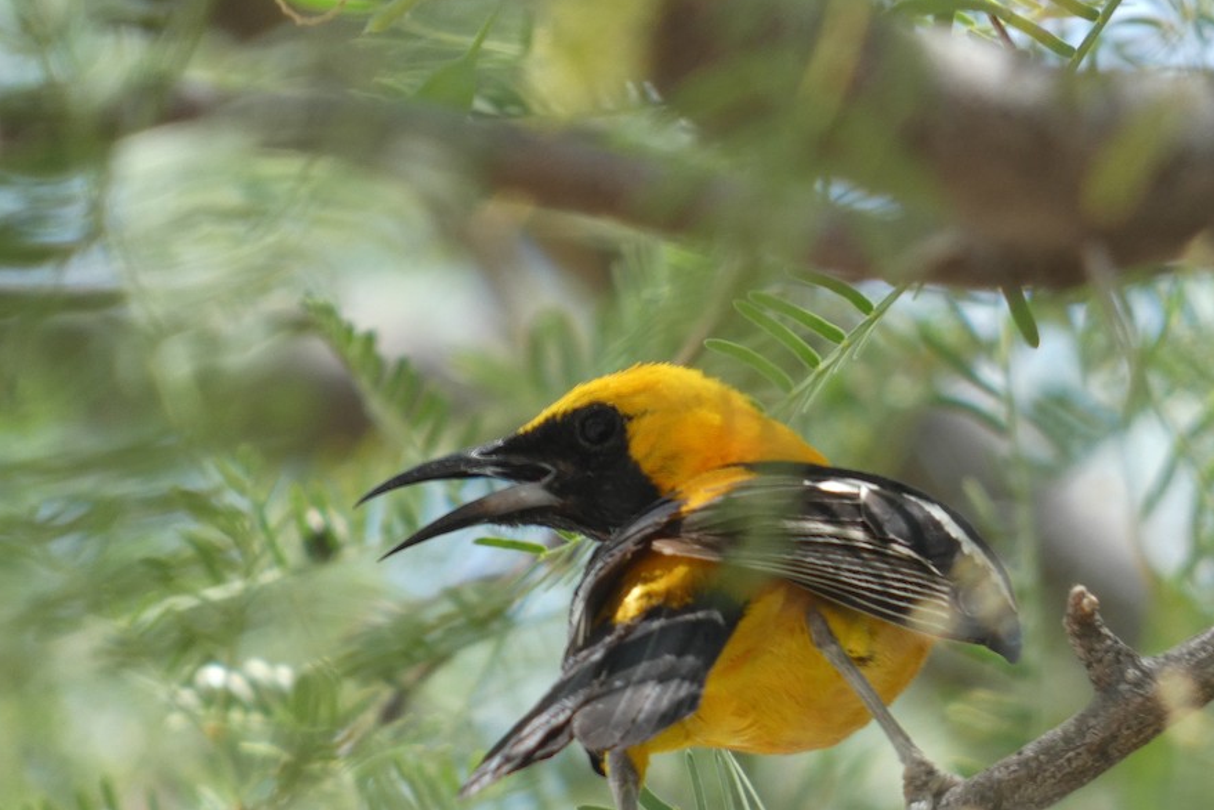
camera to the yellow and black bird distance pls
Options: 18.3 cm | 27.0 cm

27.0 cm

